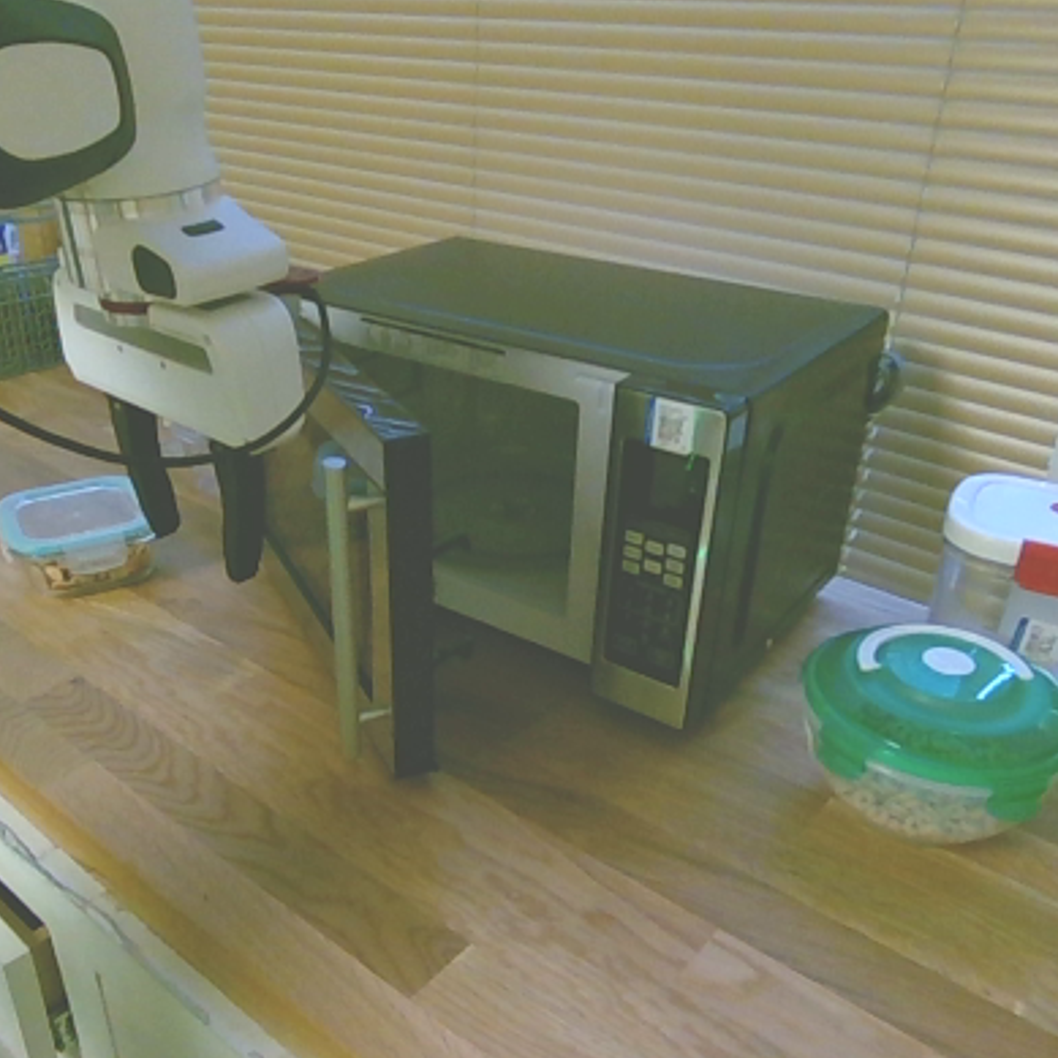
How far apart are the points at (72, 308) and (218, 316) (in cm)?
15.9
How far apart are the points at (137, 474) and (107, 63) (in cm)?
26.4
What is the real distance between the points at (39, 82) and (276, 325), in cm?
14.9
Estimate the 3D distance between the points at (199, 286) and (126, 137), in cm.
7.1
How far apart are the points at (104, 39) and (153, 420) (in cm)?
24.3
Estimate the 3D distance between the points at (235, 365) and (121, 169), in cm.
10.6
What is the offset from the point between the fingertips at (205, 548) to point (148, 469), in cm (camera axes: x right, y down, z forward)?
-3.5, -4.9, -0.2
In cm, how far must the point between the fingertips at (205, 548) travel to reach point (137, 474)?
6.3
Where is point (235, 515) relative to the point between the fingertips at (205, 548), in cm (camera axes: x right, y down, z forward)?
3.1, -1.6, -6.2
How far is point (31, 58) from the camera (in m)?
0.445
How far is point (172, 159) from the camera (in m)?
0.533
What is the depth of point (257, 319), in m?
0.541
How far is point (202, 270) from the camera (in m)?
0.517
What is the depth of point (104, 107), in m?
0.477
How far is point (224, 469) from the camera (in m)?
0.602
